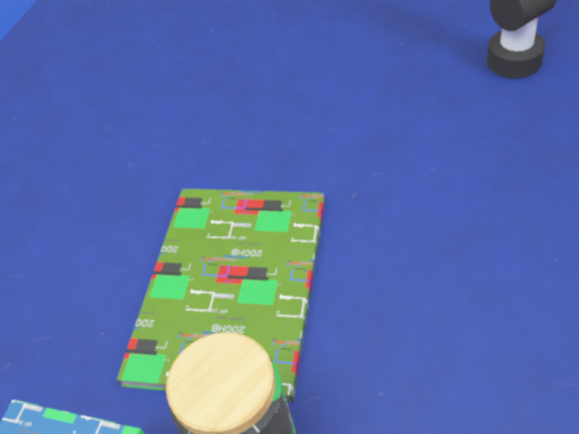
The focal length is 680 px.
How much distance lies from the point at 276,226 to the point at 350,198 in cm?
9.4

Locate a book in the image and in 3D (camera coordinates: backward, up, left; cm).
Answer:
(229, 281), at (-69.4, -6.5, 6.1)

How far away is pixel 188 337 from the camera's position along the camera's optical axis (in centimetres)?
65.6

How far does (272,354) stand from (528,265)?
0.270 metres

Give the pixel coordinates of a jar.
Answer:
(227, 388)

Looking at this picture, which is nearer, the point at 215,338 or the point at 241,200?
the point at 215,338

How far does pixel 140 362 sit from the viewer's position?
64.4cm

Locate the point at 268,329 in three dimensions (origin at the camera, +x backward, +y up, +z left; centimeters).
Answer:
(-65.1, -10.7, 2.0)

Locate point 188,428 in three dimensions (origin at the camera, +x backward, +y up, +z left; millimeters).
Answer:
(-463, -144, 69)

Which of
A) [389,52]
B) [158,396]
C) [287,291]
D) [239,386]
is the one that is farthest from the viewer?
[389,52]

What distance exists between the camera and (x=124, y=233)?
2.537 ft

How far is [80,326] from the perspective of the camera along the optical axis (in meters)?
0.697

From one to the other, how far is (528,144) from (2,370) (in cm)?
61.9

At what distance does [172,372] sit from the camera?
48.3cm

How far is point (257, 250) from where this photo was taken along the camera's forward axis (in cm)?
71.5

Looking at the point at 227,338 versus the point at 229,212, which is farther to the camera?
the point at 229,212

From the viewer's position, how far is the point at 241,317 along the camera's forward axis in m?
0.663

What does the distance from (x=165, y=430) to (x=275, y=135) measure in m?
0.389

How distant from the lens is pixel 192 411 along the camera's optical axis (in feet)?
1.513
